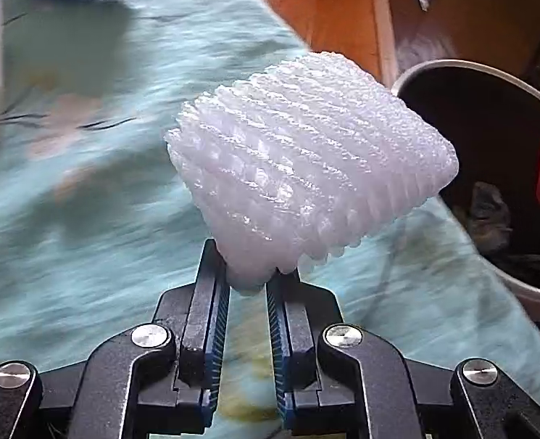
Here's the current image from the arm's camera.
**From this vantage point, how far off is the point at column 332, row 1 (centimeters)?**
121.1cm.

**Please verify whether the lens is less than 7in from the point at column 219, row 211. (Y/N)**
Y.

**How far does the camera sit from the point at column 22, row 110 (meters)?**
0.190m.

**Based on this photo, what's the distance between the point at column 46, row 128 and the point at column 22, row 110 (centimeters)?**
1.9cm.

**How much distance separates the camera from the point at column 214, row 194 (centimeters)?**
10.1cm.

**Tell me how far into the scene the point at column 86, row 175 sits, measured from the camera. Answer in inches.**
6.9in.

